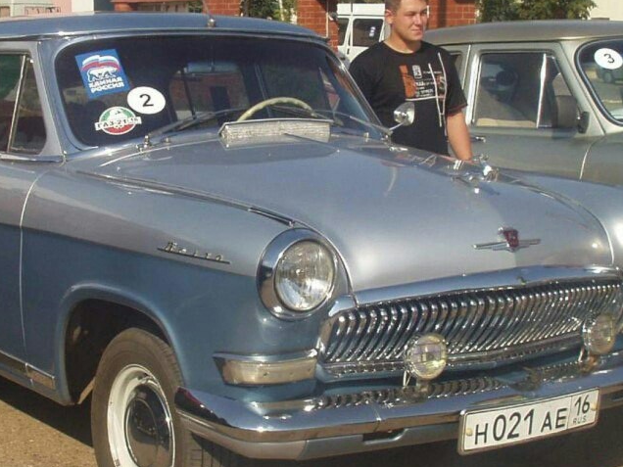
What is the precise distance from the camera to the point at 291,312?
3.75 meters

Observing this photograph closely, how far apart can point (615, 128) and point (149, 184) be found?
3309mm

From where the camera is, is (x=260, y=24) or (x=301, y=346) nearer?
(x=301, y=346)

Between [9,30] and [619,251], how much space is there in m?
2.64

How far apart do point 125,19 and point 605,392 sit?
2.42 m

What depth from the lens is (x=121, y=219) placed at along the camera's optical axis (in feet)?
13.8

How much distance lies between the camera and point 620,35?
23.6 ft

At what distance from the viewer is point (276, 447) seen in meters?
3.68

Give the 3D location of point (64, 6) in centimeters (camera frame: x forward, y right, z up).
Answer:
(3792, -735, 675)

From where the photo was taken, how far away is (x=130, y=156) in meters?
4.76

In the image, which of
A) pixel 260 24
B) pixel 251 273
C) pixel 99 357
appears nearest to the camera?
pixel 251 273

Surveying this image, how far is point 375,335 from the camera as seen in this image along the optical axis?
3892 millimetres

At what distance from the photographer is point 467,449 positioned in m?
3.91

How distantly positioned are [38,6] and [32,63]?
88.3ft

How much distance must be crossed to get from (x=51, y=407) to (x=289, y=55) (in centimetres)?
194

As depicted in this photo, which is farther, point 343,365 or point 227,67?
point 227,67

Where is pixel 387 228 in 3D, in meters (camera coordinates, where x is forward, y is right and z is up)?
(4.01, 0.23, 0.02)

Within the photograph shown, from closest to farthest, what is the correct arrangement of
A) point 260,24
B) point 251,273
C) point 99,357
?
point 251,273, point 99,357, point 260,24

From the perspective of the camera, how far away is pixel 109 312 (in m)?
4.48

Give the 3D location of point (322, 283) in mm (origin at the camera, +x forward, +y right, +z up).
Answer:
(3806, 33, -146)

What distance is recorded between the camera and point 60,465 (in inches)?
200

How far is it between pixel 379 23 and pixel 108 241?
22.1m

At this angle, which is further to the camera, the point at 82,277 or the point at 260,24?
the point at 260,24
